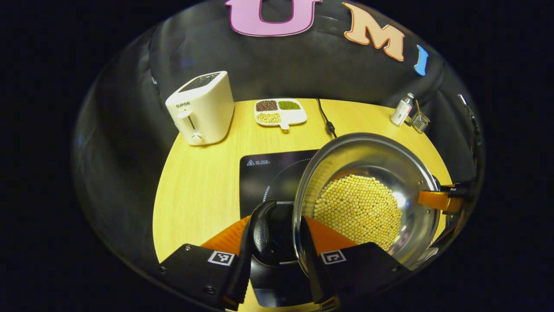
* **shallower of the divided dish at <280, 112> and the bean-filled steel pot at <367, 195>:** The bean-filled steel pot
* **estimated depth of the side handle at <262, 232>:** 0.101 m
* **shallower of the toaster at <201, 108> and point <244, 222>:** Point <244, 222>
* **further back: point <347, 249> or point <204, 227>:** Point <204, 227>
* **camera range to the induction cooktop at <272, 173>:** 0.224 m
